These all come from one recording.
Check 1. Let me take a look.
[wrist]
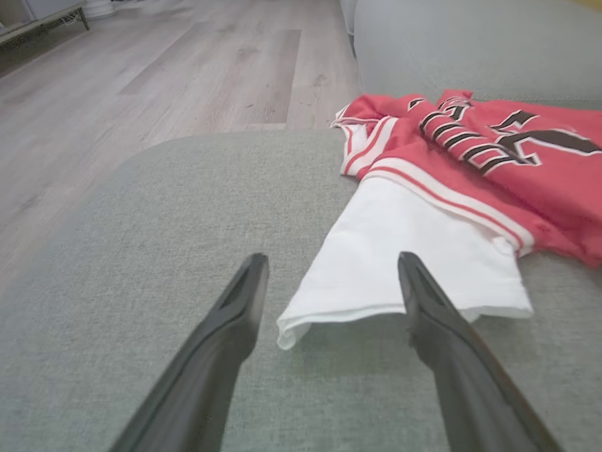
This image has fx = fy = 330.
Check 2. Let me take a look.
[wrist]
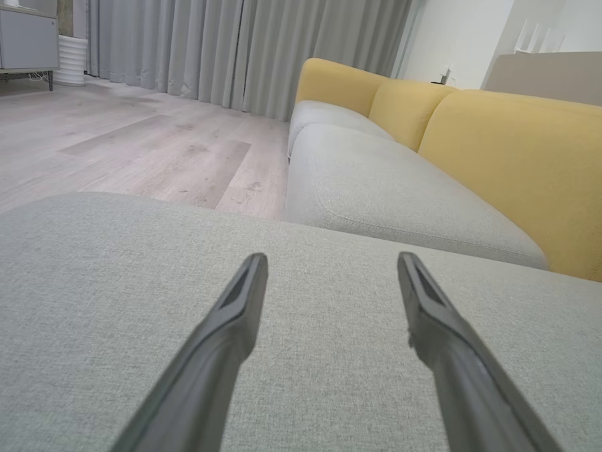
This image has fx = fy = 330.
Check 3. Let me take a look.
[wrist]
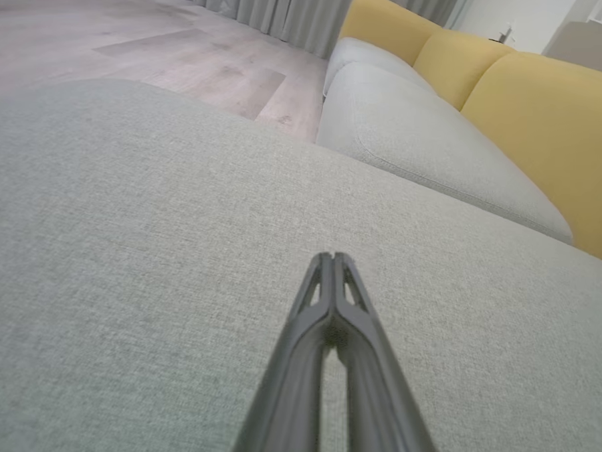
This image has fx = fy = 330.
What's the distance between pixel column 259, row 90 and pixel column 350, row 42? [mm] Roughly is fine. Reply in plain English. The distance is about 868 millimeters.
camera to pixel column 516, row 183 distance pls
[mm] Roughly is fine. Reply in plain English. I'd say 689 millimeters.
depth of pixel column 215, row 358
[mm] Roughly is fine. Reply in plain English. Around 153 millimeters.
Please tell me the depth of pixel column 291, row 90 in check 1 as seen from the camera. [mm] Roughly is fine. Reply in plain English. Pixel column 291, row 90 in check 1 sits about 1326 millimeters away.
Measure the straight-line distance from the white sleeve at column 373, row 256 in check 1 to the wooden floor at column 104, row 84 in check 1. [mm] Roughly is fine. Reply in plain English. 1744 millimeters
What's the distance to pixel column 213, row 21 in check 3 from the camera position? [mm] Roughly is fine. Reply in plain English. Depth: 2838 millimeters.
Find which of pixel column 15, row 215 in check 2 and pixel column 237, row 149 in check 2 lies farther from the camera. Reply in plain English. The more distant is pixel column 237, row 149 in check 2.
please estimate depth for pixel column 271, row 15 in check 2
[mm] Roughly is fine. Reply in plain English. Somewhere near 3196 millimeters.
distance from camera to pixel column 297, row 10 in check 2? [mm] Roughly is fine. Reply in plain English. 3181 millimeters from the camera.
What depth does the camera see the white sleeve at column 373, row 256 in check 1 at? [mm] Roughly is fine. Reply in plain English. Estimated at 160 millimeters.
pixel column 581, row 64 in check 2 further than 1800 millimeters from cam no
